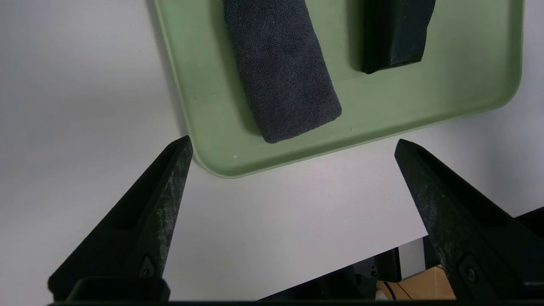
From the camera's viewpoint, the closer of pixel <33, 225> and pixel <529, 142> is pixel <33, 225>.
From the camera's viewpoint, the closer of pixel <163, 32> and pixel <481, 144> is pixel <163, 32>.
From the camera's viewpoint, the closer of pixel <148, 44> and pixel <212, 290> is pixel <148, 44>.
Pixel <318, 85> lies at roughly 219 mm from the camera.
